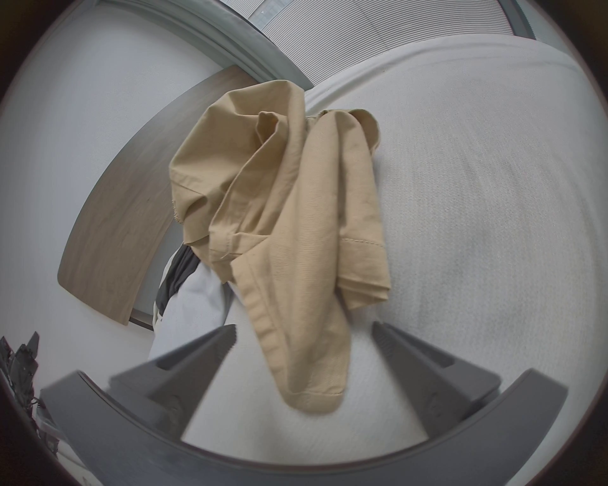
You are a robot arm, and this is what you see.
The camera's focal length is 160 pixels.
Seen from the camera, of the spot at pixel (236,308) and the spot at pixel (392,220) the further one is the spot at pixel (236,308).
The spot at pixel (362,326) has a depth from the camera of 3.1in.
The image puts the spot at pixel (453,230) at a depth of 2.7in.
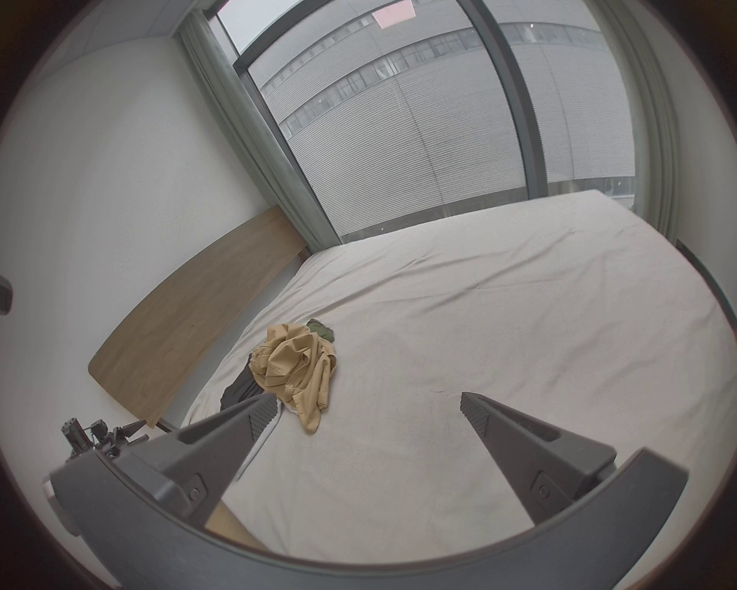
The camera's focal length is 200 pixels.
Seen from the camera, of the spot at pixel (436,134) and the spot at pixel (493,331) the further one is the spot at pixel (436,134).
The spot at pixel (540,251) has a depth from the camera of 20.7in.
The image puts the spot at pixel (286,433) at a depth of 17.0in.
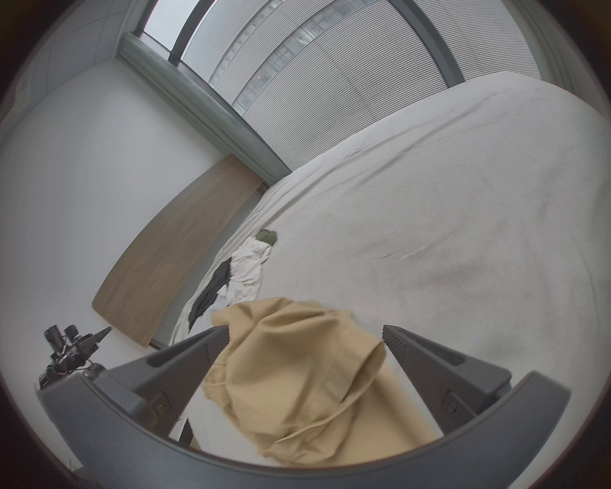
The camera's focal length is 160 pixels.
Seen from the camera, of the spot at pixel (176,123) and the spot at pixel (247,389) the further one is the spot at pixel (176,123).
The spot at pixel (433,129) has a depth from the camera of 12.8in.
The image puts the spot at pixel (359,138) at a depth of 28.2in.
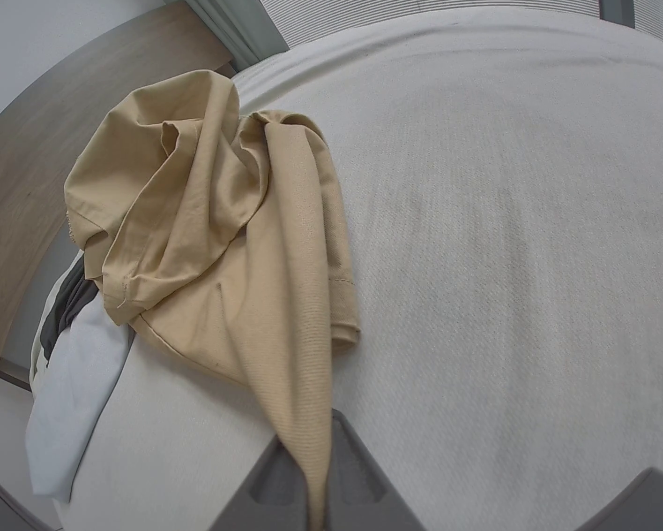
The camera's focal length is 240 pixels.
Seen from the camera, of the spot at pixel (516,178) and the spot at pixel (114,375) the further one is the spot at pixel (114,375).
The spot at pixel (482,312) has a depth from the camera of 3.8in.
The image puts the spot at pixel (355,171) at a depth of 7.0in.
